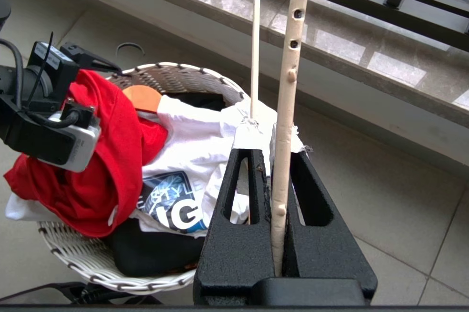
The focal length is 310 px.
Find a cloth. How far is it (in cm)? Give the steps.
Position in the image: (90, 197)
Edges: (54, 213), (131, 105)
Size in pixels = sqrt((131 - 54)^2 + (213 - 105)^2) = 133 px
Actual size: about 17.7 cm
Distance from the camera = focal length * actual size / size in pixels = 310 * 17.7 / 133 = 41.3 cm
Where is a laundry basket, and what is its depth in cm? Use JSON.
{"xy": [174, 78], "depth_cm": 52.5}
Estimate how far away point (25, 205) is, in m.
0.454
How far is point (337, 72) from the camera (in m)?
0.573
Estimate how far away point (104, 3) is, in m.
0.895
